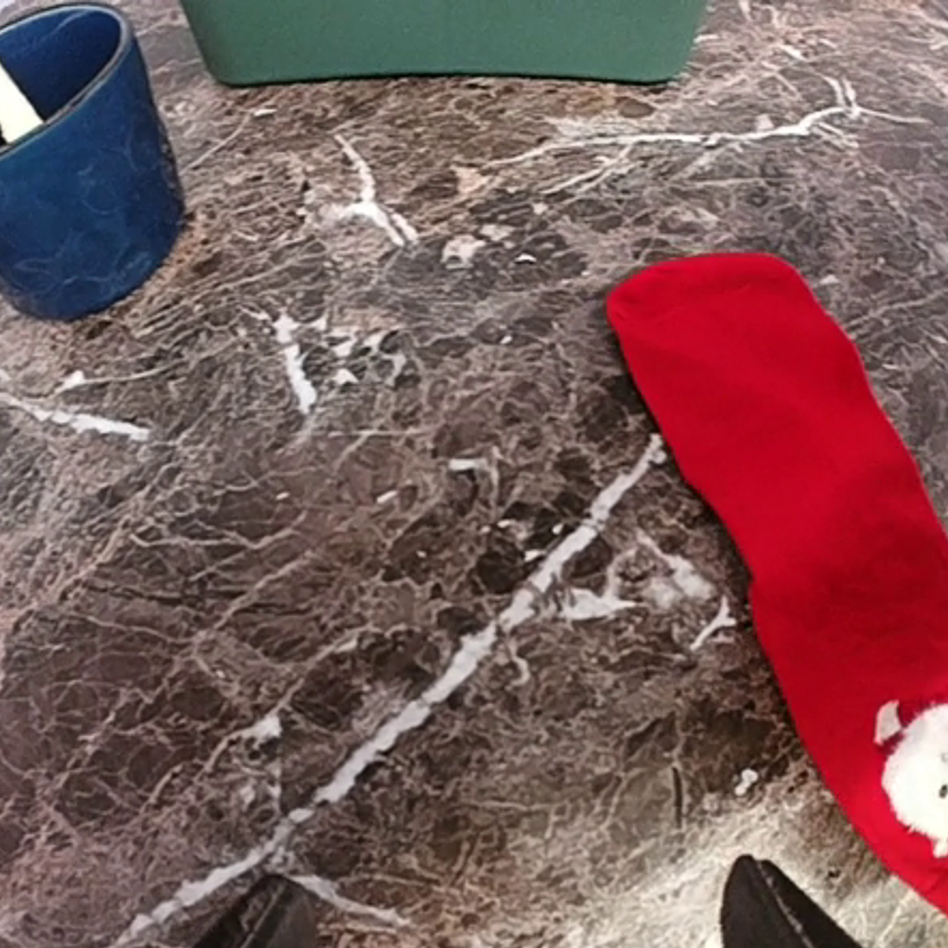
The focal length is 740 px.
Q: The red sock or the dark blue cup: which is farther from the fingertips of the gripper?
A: dark blue cup
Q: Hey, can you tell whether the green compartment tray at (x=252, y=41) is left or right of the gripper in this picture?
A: left
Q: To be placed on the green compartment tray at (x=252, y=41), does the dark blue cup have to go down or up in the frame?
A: up
